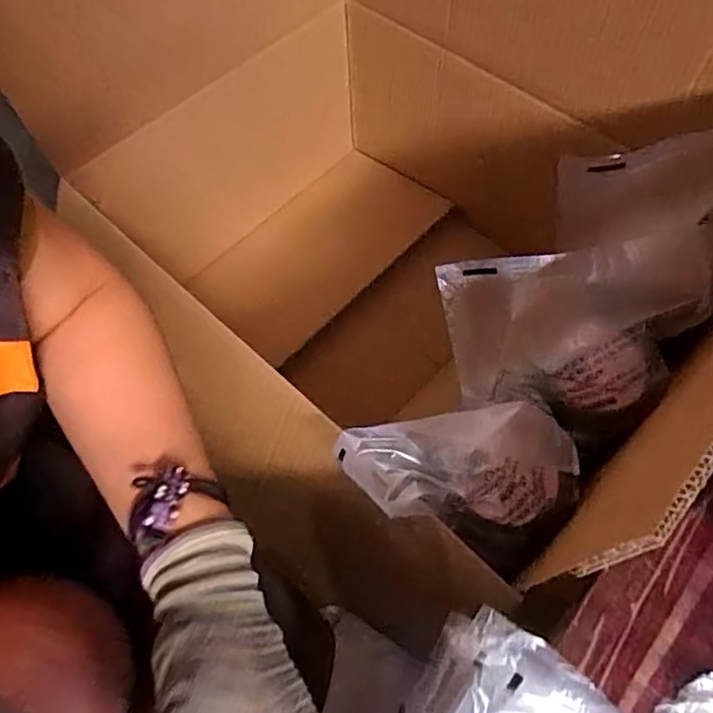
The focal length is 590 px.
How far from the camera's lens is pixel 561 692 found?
0.300 metres

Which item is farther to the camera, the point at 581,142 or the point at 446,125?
the point at 446,125

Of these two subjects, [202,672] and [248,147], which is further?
[248,147]

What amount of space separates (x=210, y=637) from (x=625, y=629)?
0.710ft

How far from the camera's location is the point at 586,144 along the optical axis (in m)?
0.744

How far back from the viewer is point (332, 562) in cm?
56.8

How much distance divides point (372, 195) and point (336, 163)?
101mm

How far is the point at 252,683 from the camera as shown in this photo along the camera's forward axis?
0.247 m

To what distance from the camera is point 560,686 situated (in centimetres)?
30.1

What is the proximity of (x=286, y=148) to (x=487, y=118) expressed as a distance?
469mm

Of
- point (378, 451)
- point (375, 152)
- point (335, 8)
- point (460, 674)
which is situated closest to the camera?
point (460, 674)

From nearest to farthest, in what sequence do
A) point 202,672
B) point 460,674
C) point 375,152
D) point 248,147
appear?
point 202,672
point 460,674
point 375,152
point 248,147

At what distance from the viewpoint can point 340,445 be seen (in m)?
0.470

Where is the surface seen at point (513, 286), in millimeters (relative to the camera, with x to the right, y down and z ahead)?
(129, -58, 479)

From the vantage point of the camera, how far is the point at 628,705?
301 mm

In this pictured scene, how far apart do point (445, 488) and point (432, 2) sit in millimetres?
695

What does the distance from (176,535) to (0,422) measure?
199 mm

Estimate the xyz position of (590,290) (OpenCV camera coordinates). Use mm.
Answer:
(193, -55, 478)

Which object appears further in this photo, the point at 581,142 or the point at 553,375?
the point at 581,142

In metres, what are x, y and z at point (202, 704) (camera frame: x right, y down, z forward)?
(-0.059, 0.133, 0.230)

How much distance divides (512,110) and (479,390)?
43.4cm

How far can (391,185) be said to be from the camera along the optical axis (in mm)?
1023

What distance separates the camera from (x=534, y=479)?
48.4cm
